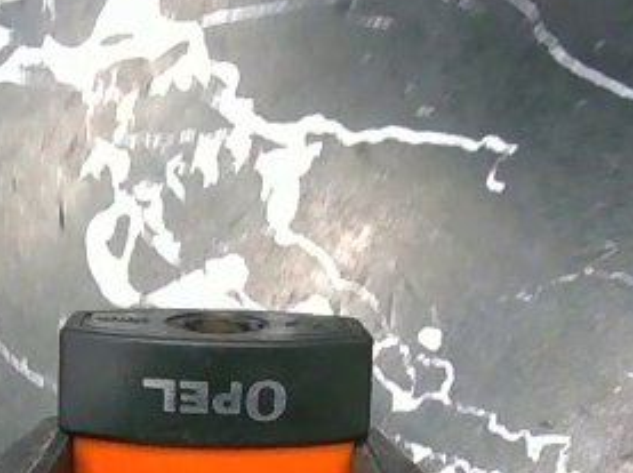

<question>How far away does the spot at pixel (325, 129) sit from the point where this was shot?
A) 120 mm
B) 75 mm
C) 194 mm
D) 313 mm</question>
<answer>C</answer>
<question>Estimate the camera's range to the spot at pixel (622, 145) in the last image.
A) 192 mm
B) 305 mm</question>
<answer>A</answer>
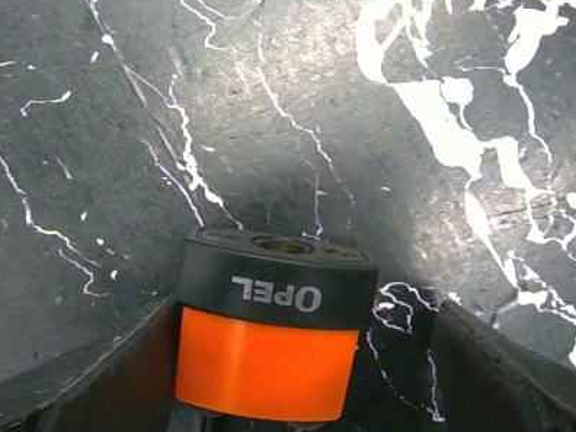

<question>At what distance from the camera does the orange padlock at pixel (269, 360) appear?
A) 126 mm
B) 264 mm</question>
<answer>A</answer>
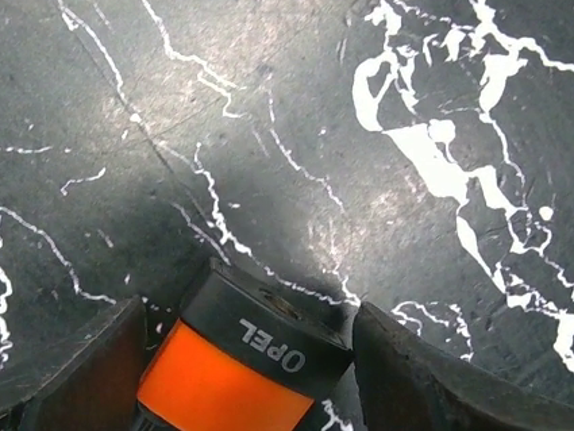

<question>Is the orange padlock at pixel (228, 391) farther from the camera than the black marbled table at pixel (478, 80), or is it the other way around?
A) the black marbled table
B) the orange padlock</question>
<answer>A</answer>
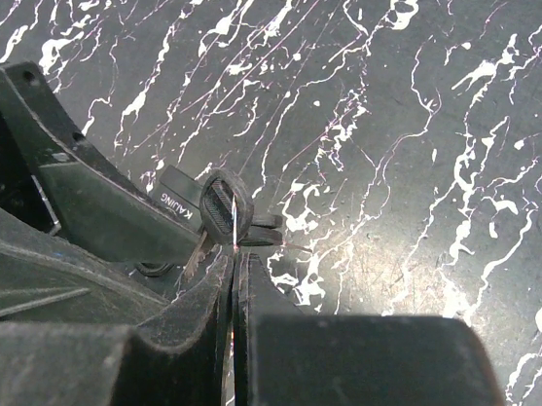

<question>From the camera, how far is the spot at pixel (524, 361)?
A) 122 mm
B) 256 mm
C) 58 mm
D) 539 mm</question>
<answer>B</answer>
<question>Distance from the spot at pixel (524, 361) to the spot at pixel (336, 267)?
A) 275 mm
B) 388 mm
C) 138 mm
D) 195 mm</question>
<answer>C</answer>
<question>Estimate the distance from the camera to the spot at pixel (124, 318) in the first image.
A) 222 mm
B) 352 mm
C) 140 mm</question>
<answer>C</answer>
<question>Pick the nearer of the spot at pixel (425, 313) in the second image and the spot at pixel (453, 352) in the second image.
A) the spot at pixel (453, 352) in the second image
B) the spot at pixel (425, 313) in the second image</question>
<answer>A</answer>
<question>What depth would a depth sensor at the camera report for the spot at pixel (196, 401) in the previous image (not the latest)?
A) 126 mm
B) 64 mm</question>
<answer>A</answer>
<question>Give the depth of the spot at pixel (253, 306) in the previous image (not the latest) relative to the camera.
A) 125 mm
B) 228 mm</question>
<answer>A</answer>
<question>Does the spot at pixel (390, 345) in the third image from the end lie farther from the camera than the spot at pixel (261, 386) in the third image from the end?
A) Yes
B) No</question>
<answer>A</answer>
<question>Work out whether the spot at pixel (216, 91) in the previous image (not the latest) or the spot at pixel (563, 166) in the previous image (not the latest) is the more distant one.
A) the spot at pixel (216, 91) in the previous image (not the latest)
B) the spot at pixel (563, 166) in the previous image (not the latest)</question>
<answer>B</answer>
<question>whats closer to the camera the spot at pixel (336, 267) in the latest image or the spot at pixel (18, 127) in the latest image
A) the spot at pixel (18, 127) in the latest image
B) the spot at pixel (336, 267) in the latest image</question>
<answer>A</answer>
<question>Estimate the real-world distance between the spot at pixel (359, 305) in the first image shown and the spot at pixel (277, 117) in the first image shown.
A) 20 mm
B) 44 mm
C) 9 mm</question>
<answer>B</answer>
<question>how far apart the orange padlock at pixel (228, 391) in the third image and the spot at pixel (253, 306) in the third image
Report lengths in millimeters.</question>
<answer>22 mm.</answer>
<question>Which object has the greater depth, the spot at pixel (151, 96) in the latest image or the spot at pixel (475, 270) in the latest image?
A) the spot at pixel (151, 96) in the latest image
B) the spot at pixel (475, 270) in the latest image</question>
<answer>A</answer>
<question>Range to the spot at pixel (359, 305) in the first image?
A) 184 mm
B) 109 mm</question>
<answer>A</answer>
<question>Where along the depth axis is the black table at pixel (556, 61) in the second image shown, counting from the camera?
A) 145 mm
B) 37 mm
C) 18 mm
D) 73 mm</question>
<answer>A</answer>
